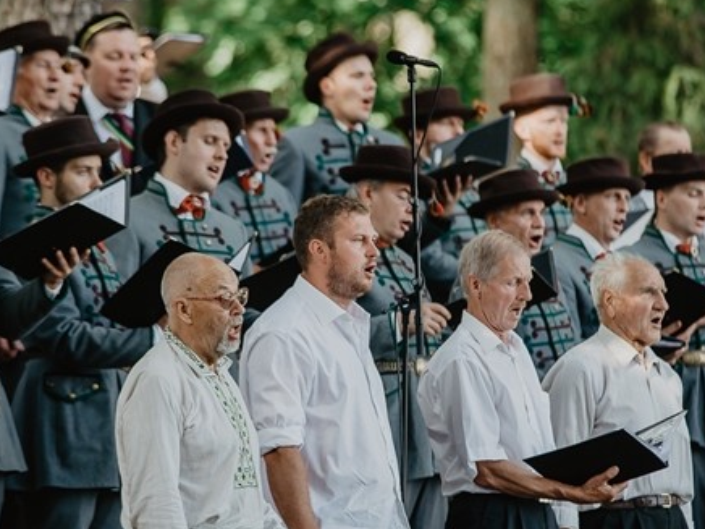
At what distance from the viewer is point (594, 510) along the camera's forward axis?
13611 millimetres

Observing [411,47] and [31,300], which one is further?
[411,47]

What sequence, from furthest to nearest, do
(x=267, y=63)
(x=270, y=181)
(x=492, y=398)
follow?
(x=267, y=63) > (x=270, y=181) > (x=492, y=398)

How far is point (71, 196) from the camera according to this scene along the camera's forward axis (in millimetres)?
13594

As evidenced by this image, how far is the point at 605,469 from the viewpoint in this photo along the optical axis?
1225 centimetres

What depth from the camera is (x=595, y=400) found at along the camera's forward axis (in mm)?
13415

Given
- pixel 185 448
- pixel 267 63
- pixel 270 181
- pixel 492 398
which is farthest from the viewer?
pixel 267 63

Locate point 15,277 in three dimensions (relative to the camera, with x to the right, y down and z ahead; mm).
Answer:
(-1147, 44, 13122)

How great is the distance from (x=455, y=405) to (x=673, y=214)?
12.6ft

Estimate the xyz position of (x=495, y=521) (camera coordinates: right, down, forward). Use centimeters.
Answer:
(46, 83, 1253)

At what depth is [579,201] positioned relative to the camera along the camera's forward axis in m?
16.1

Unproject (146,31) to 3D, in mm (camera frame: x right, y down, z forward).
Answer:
(-1010, -1141, 18913)

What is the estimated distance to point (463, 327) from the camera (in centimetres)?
1286

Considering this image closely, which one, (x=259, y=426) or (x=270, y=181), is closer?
(x=259, y=426)

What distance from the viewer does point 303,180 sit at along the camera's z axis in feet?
55.1

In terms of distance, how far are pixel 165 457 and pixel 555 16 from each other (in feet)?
69.0

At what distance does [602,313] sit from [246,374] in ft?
7.49

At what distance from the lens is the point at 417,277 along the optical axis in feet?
40.8

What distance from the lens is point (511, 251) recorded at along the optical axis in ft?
42.1

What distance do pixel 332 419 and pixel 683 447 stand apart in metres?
2.24

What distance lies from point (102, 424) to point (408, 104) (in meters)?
3.84

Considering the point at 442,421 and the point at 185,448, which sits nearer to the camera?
the point at 185,448

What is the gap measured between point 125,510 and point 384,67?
18742mm
